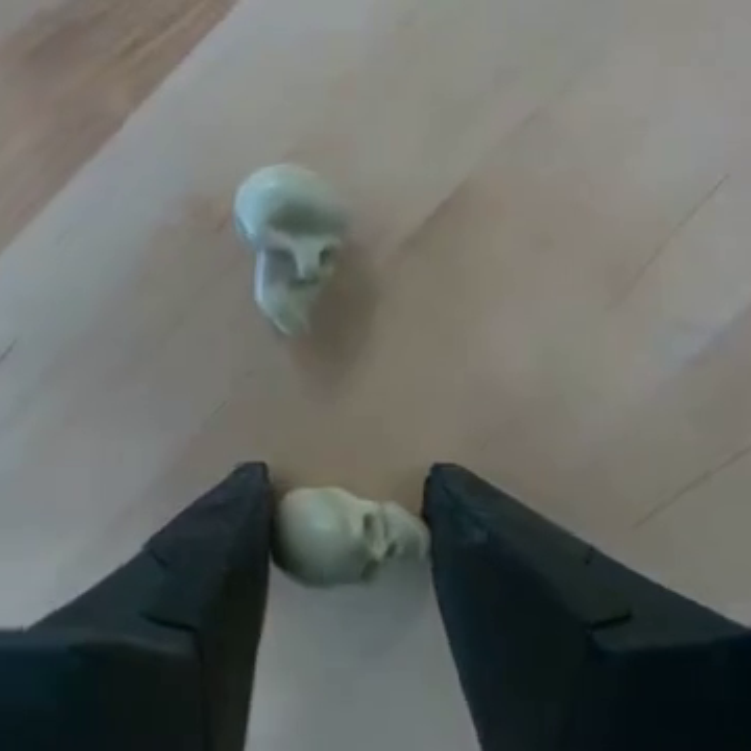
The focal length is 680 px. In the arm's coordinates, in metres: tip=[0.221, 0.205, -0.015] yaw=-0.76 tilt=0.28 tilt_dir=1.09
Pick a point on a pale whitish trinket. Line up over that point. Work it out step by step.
Pale whitish trinket: pixel (286, 201)
Where the gripper would land: (356, 499)
Gap right in the image ~ -0.011 m
Gap up in the image ~ 0.045 m
Image right, in the arm's axes = (cos(yaw), sin(yaw)) = (cos(-0.76), sin(-0.76)) = (0.725, -0.689)
Image up, in the arm's axes = (-sin(yaw), cos(yaw)) = (0.689, 0.725)
Move = gap right * image right + gap up * image up = -0.011 * (0.725, -0.689) + 0.045 * (0.689, 0.725) = (0.023, 0.040) m
Goal = tip + move = (0.221, 0.205) + (0.023, 0.040) = (0.244, 0.245) m
Distance to move = sqrt(0.023**2 + 0.040**2) = 0.046 m
Lined up to begin with (within 0.02 m)? 0.046 >= 0.02, so no
